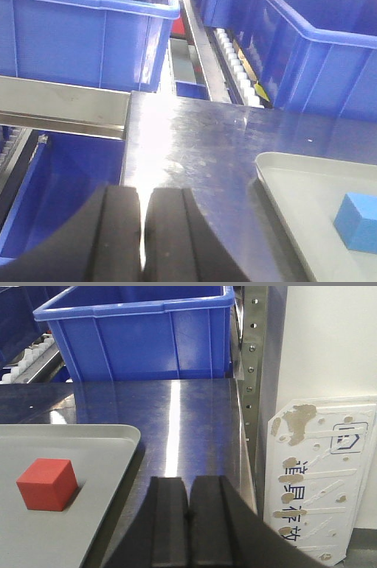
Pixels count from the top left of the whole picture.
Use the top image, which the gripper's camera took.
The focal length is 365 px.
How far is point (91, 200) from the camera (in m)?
0.11
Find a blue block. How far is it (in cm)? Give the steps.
Pixel: (360, 220)
Opposite edges: (357, 194), (357, 250)
Span in the image = 250 - 194 = 56 px
Physical span ≈ 4.7 cm
Depth = focal length · physical span / span in the image = 365 · 4.7 / 56 = 30.6 cm
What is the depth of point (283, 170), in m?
0.41
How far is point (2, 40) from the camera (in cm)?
55.5
